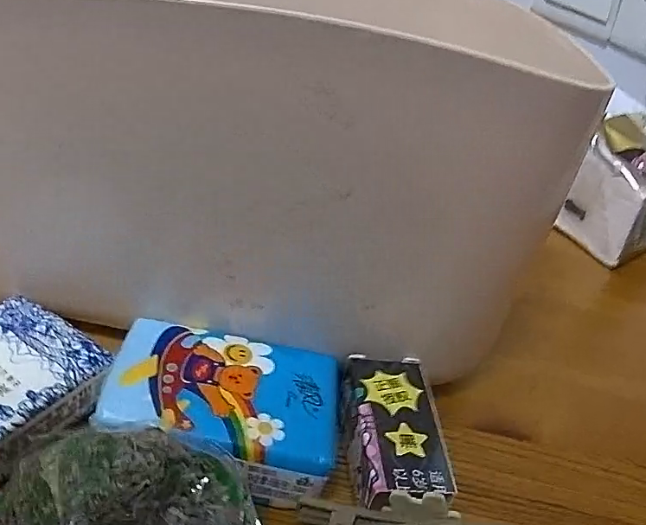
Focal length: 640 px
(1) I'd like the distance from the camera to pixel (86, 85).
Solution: 15.3 centimeters or so.
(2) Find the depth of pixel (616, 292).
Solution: It's 32.9 centimeters away.
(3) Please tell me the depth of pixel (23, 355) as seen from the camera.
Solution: It's 16.8 centimeters away.
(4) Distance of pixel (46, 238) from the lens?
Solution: 18.5 centimeters from the camera.
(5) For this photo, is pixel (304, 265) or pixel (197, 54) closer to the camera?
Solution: Pixel (197, 54), I think.
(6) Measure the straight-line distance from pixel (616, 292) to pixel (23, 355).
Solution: 29.5 centimeters
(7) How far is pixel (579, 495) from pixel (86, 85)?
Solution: About 19.9 centimeters, straight-line.
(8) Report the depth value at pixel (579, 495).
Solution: I'd say 20.1 centimeters.
